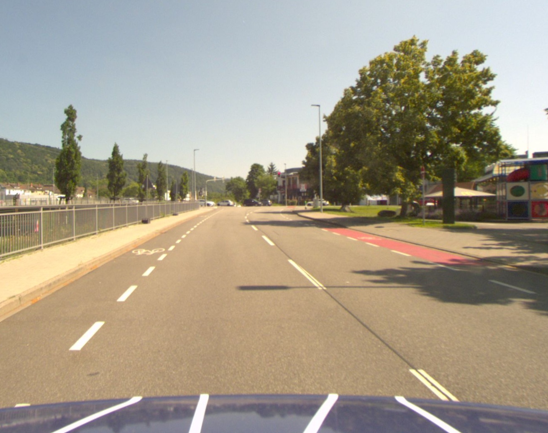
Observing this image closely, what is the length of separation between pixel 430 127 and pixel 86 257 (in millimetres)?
22883

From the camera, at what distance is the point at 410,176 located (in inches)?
947

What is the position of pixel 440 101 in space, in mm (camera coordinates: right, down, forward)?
(9158, -6592, 23794)

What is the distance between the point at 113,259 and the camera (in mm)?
10318

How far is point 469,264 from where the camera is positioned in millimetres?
10684

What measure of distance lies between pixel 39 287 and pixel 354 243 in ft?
36.2

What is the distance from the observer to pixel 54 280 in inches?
279

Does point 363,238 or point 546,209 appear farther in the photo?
point 546,209

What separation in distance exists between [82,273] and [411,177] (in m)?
20.4

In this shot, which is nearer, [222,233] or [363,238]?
[363,238]

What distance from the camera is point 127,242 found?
1353 cm

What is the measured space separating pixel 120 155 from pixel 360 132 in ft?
48.7

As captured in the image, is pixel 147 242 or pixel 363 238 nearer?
pixel 147 242

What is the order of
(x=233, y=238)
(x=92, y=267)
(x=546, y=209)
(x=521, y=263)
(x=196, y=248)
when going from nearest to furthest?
(x=92, y=267) → (x=521, y=263) → (x=196, y=248) → (x=233, y=238) → (x=546, y=209)

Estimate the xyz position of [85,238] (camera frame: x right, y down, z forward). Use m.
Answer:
(-7.75, 0.92, 14.36)

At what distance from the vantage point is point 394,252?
12.3 meters

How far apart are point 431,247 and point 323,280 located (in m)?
6.86

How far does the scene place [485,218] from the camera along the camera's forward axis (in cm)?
2960

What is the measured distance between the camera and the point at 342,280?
7.99 meters

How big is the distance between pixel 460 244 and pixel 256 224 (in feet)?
41.4

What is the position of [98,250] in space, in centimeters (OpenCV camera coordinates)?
(-560, 109, 1120)

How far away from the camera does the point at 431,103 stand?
22.9 m

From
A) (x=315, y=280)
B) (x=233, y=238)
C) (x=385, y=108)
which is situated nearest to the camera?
(x=315, y=280)
